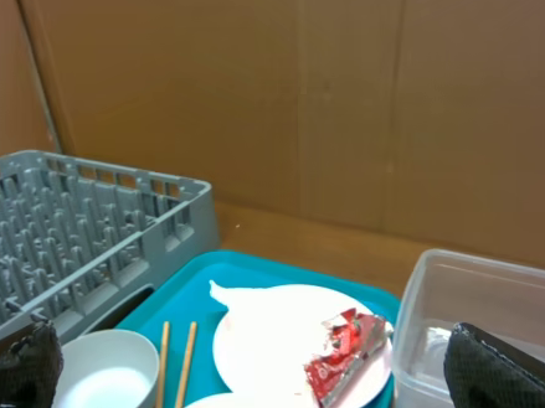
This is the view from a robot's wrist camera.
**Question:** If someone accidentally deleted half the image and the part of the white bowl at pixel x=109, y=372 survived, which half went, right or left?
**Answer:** right

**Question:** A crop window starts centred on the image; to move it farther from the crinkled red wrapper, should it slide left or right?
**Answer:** left

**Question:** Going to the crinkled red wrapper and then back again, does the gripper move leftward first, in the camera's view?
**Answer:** no

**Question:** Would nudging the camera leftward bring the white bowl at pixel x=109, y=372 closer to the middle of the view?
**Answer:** yes

